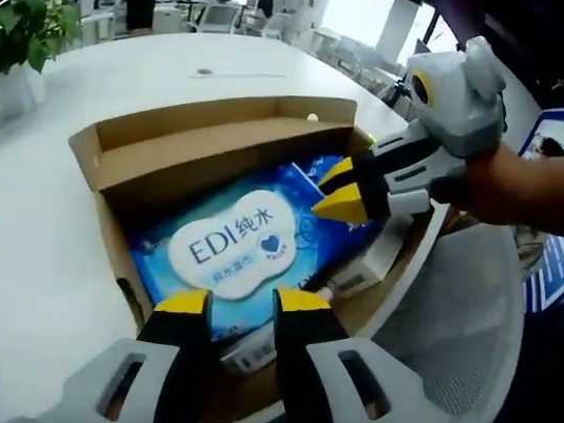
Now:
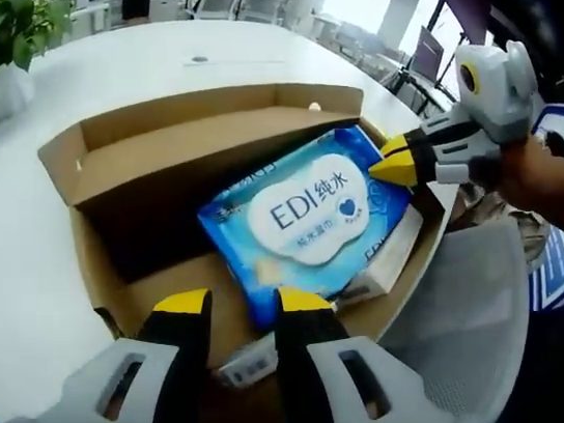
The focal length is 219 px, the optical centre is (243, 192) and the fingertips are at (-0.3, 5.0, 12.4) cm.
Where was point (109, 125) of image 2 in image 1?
[123, 128]
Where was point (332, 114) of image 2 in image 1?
[328, 123]
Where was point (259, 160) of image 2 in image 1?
[264, 161]
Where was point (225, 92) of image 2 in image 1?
[230, 103]
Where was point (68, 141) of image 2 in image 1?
[90, 137]
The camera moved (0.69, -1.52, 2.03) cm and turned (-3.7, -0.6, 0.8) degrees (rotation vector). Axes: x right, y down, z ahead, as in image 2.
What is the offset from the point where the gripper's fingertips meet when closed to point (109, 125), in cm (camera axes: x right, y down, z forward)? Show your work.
Match in image 1: (123, 128)
Lens distortion: too large to triangulate
Depth by eye ≈ 21.5 cm
Right of the camera ≈ -15.9 cm
Down from the camera ≈ -7.9 cm
From the fingertips = (right, down, depth) − fingertips = (-15.9, -7.9, 21.5) − (-0.3, 5.0, 12.4) = (-15.6, -12.9, 9.1) cm
If I closed now, would that point be between the fingertips? no
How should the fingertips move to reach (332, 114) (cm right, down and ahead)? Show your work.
Match in image 1: (328, 123)
Lens distortion: too large to triangulate
Depth by eye ≈ 23.8 cm
Right of the camera ≈ 10.7 cm
Down from the camera ≈ -9.5 cm
From the fingertips = (right, down, depth) − fingertips = (10.7, -9.5, 23.8) − (-0.3, 5.0, 12.4) = (11.0, -14.5, 11.4) cm
If I closed now, would that point be between the fingertips? no
